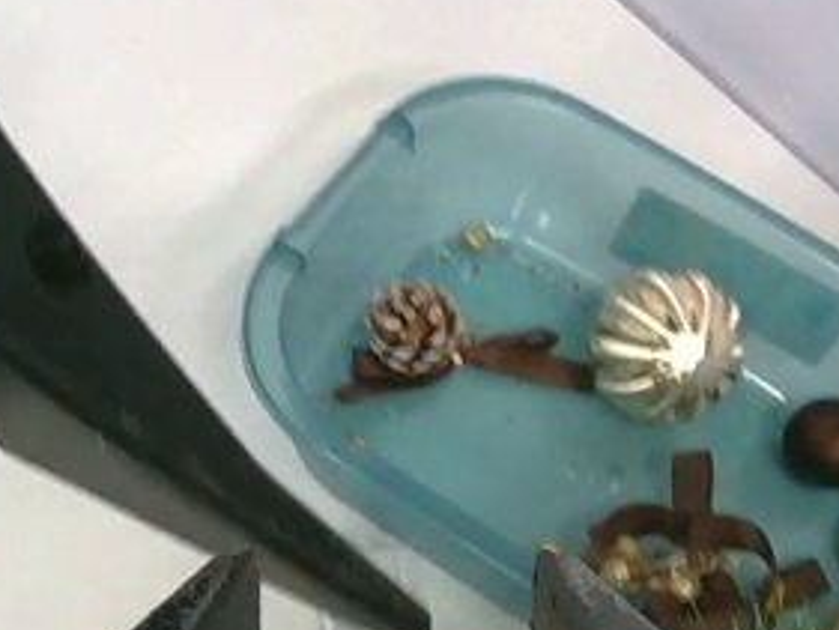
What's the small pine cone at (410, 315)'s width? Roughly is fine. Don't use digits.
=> four centimetres
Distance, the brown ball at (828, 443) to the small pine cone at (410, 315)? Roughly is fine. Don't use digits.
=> twenty-two centimetres
